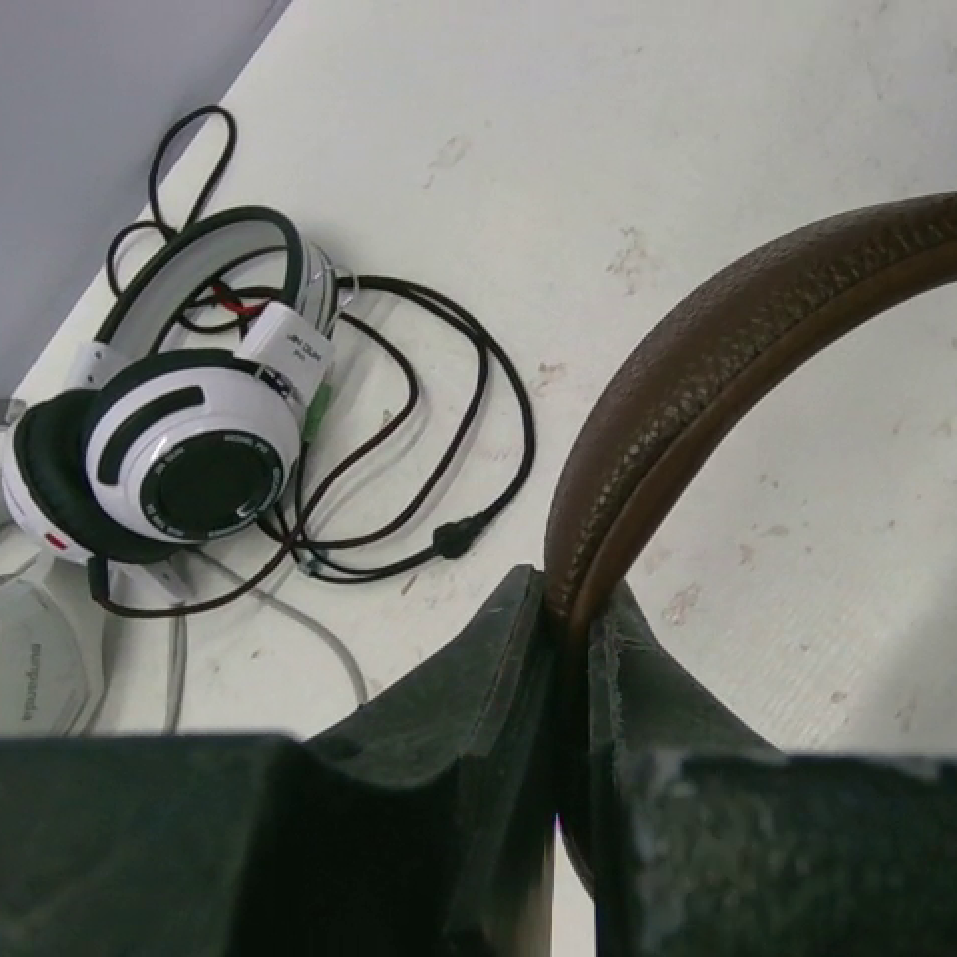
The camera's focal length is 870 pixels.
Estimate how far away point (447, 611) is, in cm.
41.4
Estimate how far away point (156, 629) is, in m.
0.48
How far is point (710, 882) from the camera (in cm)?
3.0
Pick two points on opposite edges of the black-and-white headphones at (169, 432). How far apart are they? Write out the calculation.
Physical size ≈ 19.9 cm
Edges: (65, 558), (320, 251)
Size in the image = √((320 − 65)² + (558 − 251)²) = 399 px
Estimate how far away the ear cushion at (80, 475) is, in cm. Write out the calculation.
Physical size ≈ 8.8 cm
Edges: (42, 403), (126, 562)
Size in the image = √((126 − 42)² + (562 − 403)²) = 180 px
Distance = focal length × physical size ÷ size in the image = 870 × 8.8 ÷ 180 = 42.5 cm
